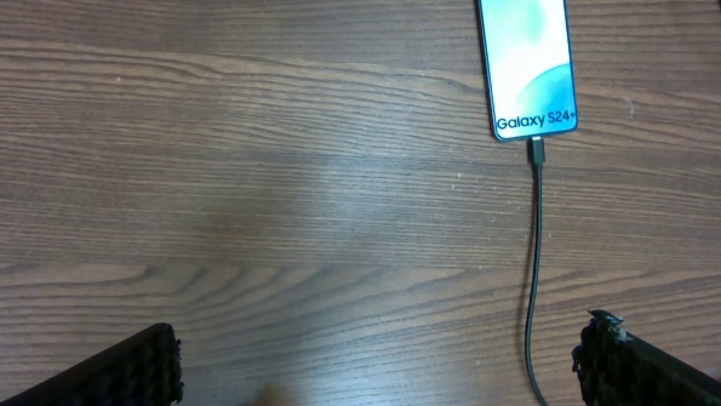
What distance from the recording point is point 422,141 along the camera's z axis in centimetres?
32.5

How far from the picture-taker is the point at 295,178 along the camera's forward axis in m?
0.31

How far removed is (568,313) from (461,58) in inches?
9.54

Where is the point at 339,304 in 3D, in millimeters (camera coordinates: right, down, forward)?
(-17, 84, 323)

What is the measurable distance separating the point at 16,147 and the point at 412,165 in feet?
0.98

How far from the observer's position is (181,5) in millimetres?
300

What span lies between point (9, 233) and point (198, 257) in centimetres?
13.6

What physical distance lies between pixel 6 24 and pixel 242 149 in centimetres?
18.6

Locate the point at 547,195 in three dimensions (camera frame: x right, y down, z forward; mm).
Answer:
(163, -6, 339)

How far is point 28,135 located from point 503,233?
1.240 feet

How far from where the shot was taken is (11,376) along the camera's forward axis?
29.9cm

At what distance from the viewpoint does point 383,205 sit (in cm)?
32.3

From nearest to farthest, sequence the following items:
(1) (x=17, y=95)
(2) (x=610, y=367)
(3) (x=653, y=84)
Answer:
(2) (x=610, y=367), (1) (x=17, y=95), (3) (x=653, y=84)

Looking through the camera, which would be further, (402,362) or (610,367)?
(402,362)

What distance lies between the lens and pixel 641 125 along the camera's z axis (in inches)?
13.65

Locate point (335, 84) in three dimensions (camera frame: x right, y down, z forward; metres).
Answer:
(-0.020, -0.094, 0.315)

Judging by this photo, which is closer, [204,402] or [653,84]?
[204,402]

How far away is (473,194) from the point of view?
0.33m

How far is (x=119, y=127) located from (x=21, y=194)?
86 millimetres

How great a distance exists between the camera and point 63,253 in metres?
0.30

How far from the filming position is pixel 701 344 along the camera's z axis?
36.3cm

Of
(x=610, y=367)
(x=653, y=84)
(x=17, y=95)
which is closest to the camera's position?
(x=610, y=367)

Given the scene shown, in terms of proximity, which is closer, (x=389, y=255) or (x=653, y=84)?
(x=389, y=255)
